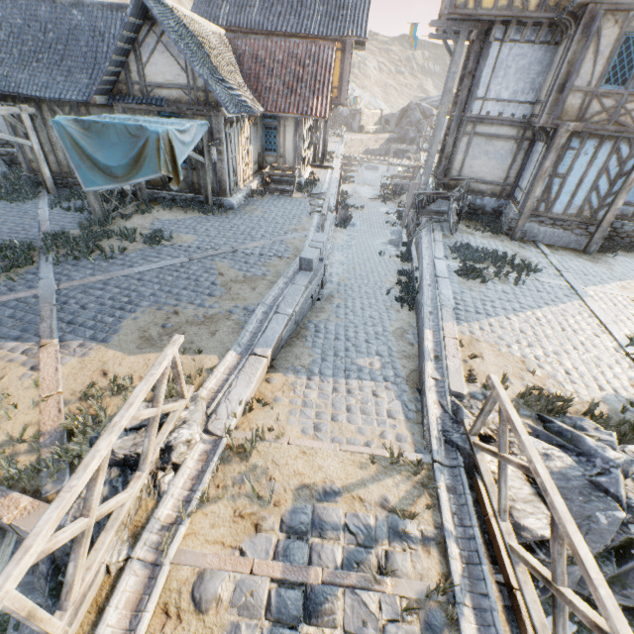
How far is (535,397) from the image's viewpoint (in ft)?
17.9

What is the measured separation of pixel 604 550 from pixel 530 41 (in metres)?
15.6

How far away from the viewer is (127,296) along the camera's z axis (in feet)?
24.4

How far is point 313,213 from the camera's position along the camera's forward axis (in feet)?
45.2

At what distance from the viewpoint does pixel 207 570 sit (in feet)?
10.7

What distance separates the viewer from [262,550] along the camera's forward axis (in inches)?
136

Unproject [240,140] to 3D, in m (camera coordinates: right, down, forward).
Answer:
(-3.36, -7.74, 13.88)

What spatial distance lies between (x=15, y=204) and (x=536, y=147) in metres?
20.3

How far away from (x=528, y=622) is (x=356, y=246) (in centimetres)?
1606

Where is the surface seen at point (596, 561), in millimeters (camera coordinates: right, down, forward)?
(3759, 3280, 4258)

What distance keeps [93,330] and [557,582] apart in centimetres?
777

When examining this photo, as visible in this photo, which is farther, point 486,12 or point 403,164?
point 403,164

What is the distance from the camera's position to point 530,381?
241 inches

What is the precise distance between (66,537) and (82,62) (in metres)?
16.3

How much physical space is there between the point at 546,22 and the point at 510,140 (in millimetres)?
3626

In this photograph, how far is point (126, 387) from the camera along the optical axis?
5.25 meters

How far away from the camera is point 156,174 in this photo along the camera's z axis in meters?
9.41

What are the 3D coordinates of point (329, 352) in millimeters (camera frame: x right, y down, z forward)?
(274, 778, 7016)

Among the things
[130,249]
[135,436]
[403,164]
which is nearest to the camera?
[135,436]

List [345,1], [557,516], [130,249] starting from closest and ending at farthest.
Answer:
[557,516], [130,249], [345,1]

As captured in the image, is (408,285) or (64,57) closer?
(408,285)

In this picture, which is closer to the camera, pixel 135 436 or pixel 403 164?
pixel 135 436

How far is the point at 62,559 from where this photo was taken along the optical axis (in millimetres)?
3398
